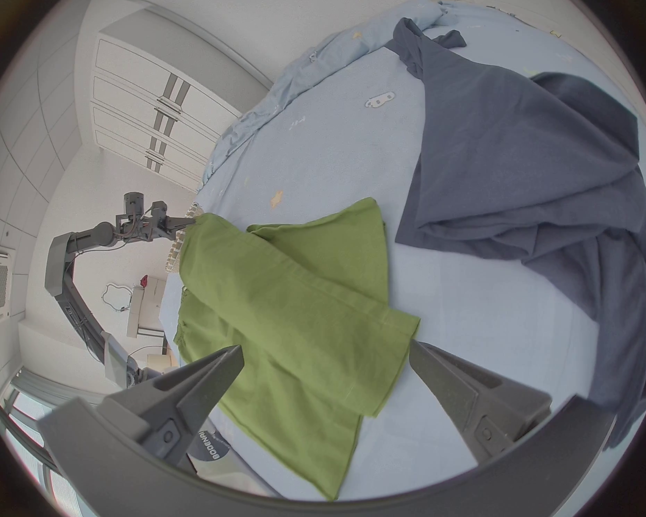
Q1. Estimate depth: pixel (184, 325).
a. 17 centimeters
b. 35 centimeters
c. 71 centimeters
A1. b. 35 centimeters

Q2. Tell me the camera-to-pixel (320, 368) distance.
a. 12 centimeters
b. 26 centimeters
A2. a. 12 centimeters

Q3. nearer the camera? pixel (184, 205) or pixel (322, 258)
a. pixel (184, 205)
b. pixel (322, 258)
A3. b. pixel (322, 258)

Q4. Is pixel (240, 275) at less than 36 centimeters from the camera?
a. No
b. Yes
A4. b. Yes

